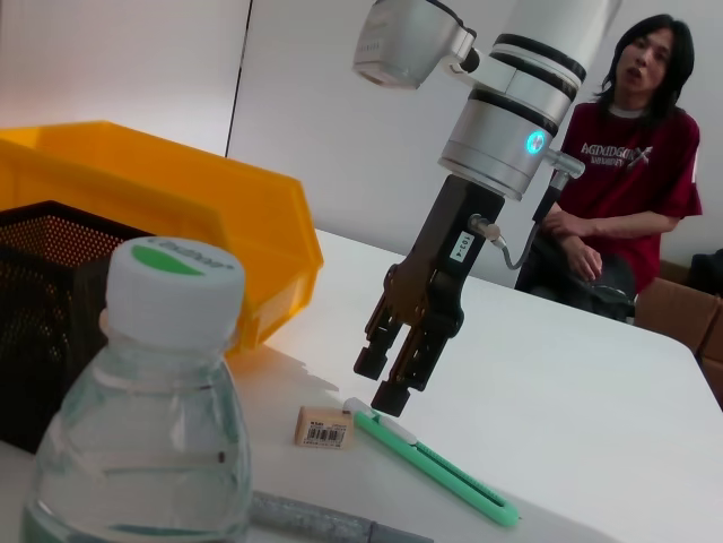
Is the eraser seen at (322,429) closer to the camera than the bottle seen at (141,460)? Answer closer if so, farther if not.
farther
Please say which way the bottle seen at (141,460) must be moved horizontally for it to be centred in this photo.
right
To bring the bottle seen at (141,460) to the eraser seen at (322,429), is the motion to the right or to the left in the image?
right
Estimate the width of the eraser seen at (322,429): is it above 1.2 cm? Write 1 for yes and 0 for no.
1
